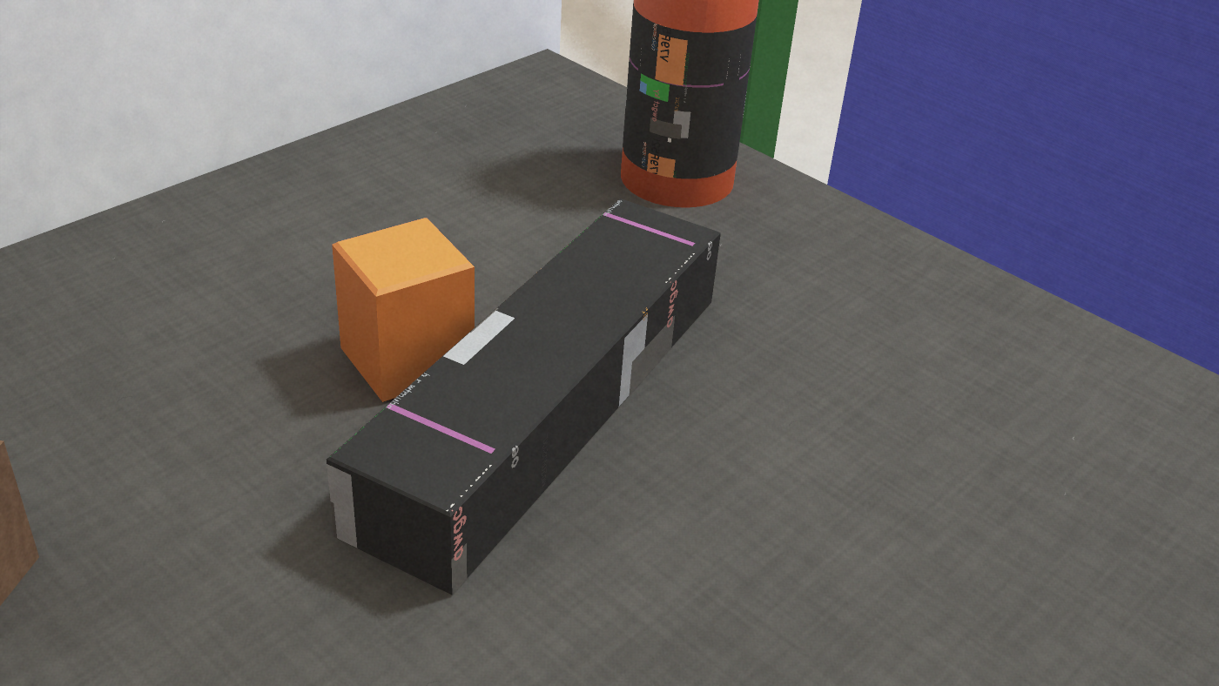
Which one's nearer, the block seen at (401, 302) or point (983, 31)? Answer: The block seen at (401, 302).
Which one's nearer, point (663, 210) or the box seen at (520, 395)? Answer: The box seen at (520, 395).
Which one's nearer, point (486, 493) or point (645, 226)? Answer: Point (486, 493).
